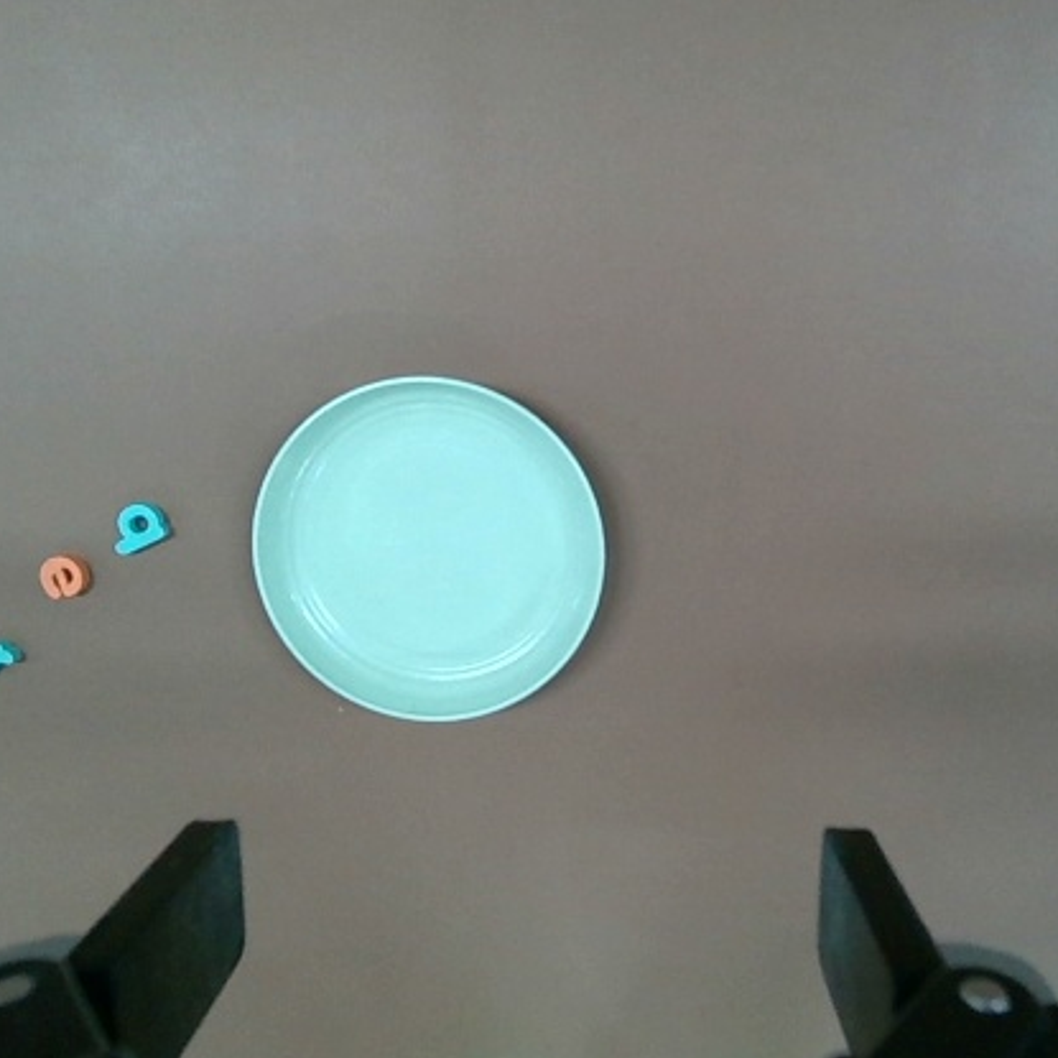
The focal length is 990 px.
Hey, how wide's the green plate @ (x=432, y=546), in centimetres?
20.0 cm

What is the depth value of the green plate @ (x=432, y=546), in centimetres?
57.5 cm

